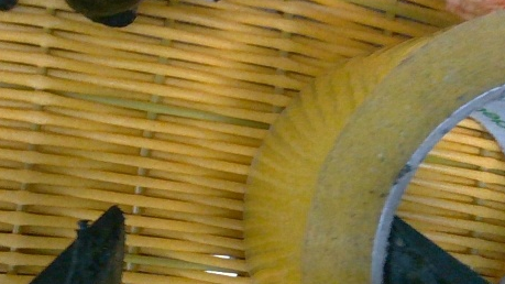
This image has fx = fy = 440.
How long is a straight line from the fingertips to the tape seen at x=338, y=161?
About 2.9cm.
